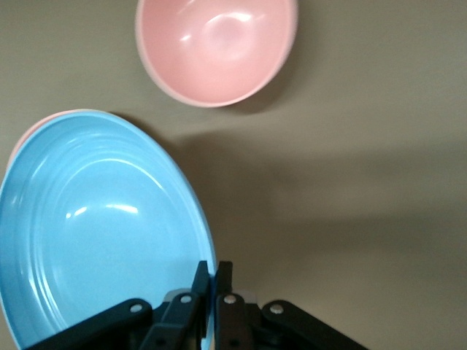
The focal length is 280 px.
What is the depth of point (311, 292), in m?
0.311
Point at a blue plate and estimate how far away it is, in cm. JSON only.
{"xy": [104, 227], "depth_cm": 20.4}
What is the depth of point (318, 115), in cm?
28.1
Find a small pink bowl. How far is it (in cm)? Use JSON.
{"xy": [209, 52], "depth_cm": 28.3}
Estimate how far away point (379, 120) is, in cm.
27.1
